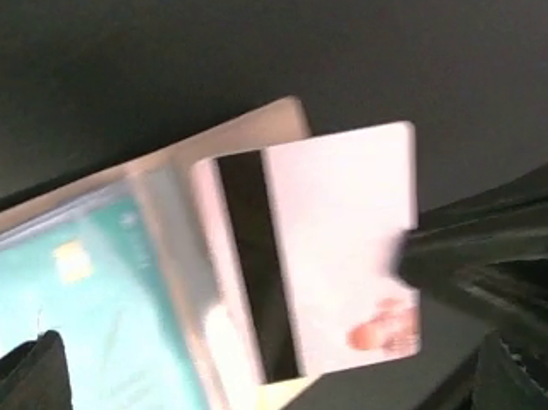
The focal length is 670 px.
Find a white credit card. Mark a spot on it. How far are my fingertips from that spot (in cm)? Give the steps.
Where the fingertips would meet: pixel (273, 377), depth ≈ 9.6 cm
White credit card: pixel (307, 218), depth ≈ 16.9 cm
Ahead = object depth - fingertip depth = 16.9 - 9.6 = 7.3 cm
Right of the fingertips ≈ 0.9 cm
Down from the fingertips ≈ -1.5 cm
Straight-line distance = sqrt(ahead^2 + right^2 + down^2) = sqrt(7.3^2 + 0.9^2 + (-1.5)^2) = 7.5 cm
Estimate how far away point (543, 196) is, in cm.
18.0
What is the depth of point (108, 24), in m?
0.217
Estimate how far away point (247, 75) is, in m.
0.254
